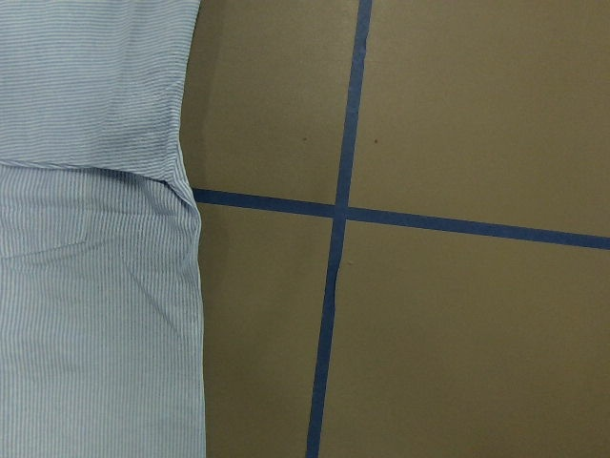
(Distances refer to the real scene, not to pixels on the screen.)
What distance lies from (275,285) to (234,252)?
0.129 ft

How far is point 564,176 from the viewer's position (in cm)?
35.3

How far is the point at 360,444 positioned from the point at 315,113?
0.25 metres

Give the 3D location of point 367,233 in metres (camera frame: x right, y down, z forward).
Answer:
(0.047, 0.004, 0.336)

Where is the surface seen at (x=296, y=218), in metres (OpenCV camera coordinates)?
(-0.007, -0.007, 0.331)

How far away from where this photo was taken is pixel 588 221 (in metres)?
0.35

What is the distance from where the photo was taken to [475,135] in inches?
13.63

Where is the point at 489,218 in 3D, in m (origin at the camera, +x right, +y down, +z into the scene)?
(0.144, -0.007, 0.346)

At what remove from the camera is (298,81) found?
1.094ft

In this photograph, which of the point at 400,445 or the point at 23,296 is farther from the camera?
the point at 400,445

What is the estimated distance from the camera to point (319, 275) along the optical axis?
1.091ft

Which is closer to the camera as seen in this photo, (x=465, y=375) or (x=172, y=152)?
(x=172, y=152)

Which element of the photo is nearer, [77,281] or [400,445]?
[77,281]

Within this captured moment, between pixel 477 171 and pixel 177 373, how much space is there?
0.897 feet

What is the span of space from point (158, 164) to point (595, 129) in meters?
0.34

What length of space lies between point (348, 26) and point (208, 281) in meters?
0.22

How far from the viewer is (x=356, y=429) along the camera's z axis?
334 mm

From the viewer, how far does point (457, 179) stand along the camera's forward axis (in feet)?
1.13

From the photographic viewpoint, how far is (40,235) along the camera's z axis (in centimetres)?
30.9

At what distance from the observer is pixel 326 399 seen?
0.33m
